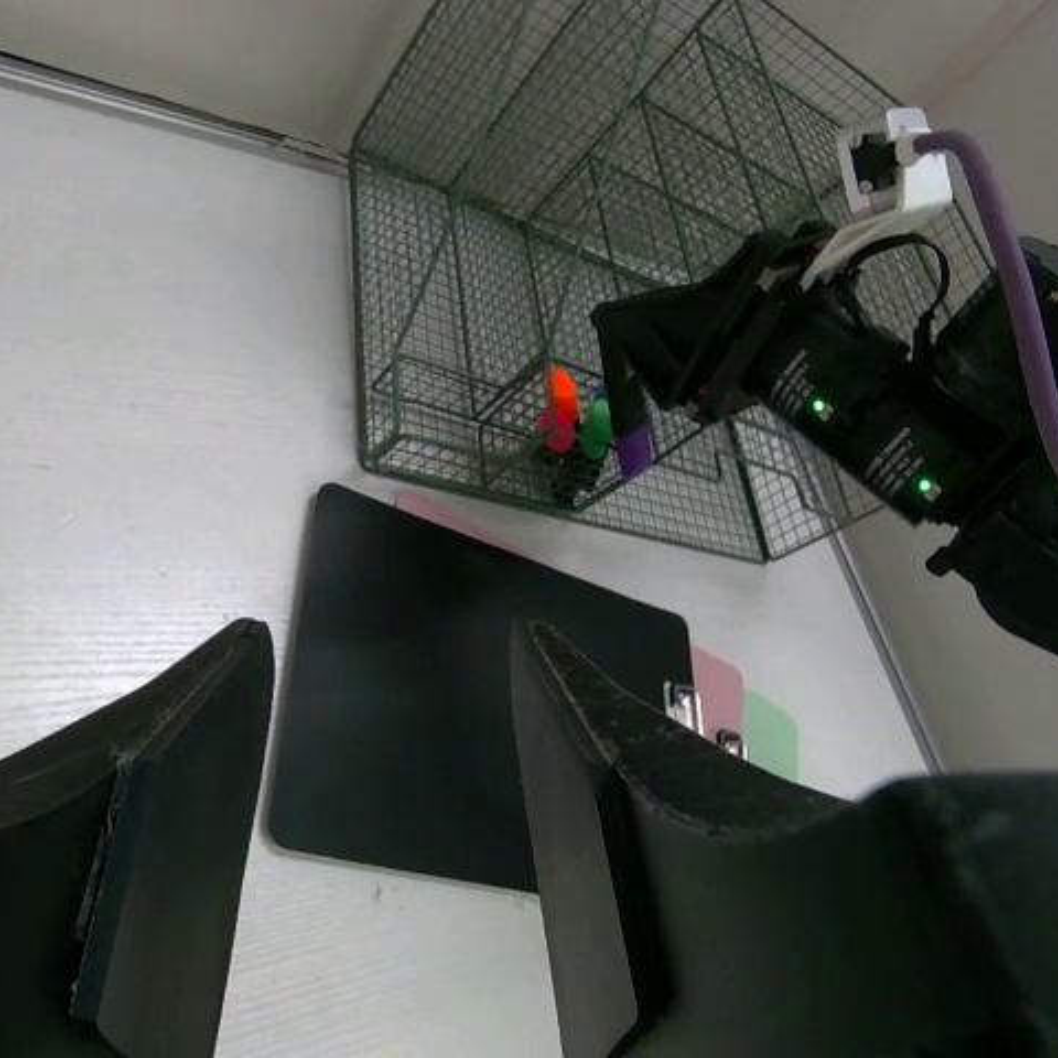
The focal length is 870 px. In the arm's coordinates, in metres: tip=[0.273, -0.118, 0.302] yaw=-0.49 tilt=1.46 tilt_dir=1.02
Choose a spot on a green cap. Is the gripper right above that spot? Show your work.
Green cap: pixel (596, 430)
Spot straight below the gripper: (66, 894)
Error right in the picture ≈ 0.249 m
Error up in the picture ≈ 0.285 m
Picture right, in the arm's axes = (cos(yaw), sin(yaw)) = (cos(-0.49), sin(-0.49)) = (0.882, -0.471)
Picture up, in the arm's axes = (-sin(yaw), cos(yaw)) = (0.471, 0.882)
Move = error right × picture right + error up × picture up = 0.249 × (0.882, -0.471) + 0.285 × (0.471, 0.882) = (0.354, 0.134) m
Target = tip + move = (0.273, -0.118) + (0.354, 0.134) = (0.627, 0.016) m
Distance to move = √(0.354² + 0.134²) = 0.379 m
Lined up (within 0.02 m)? 0.379 ≥ 0.02, so no
